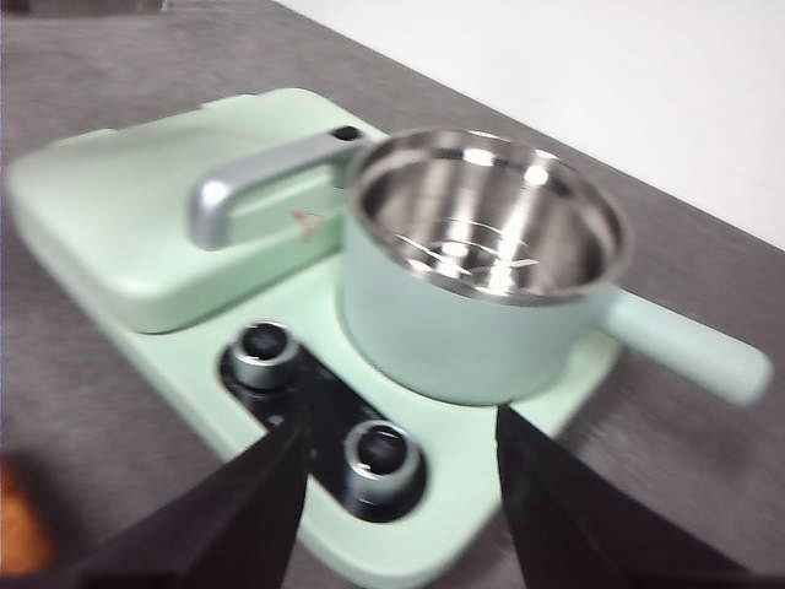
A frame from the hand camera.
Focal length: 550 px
Input: From where this photo was taken, how far away is the bowl @ x=485, y=221? Tell me briefly.
Output: 362 mm from the camera.
Input: In this picture, the bowl @ x=485, y=221 is left of the gripper or right? Tell me briefly.
Output: Right, I think.
